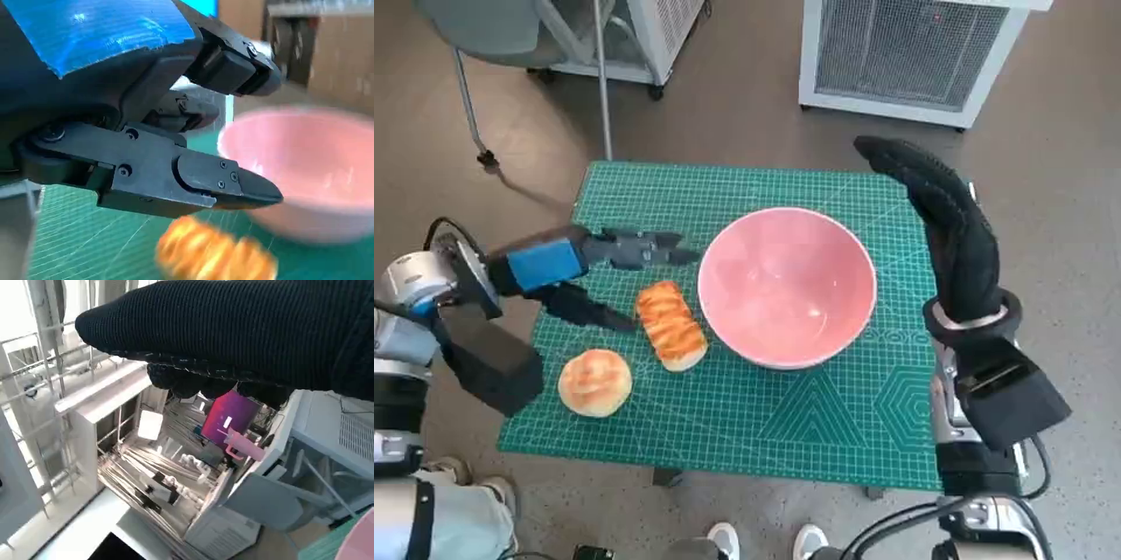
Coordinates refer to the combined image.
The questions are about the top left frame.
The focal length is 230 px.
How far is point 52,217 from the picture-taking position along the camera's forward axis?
31.6 cm

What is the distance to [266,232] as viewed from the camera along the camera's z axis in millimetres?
261

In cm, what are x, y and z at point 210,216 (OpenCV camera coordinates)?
(3.1, 9.5, 28.9)

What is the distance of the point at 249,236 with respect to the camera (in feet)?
0.849

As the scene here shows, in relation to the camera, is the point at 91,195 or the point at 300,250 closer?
the point at 300,250

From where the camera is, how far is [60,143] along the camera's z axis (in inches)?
2.40

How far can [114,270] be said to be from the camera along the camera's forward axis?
0.240 m

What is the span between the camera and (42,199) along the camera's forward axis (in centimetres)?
35.2

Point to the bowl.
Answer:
(304,168)

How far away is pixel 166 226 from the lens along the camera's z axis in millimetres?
282

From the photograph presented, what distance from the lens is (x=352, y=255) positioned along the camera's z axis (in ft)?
0.751

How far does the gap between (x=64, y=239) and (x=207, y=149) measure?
0.265 m

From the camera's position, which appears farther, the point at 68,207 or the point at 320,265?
the point at 68,207

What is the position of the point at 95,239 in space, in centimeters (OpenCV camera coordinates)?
(-11.0, 11.9, 27.7)

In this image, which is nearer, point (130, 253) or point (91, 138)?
point (91, 138)

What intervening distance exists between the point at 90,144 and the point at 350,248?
28.3 cm

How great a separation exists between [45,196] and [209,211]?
0.849 feet

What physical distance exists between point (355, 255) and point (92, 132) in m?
0.281
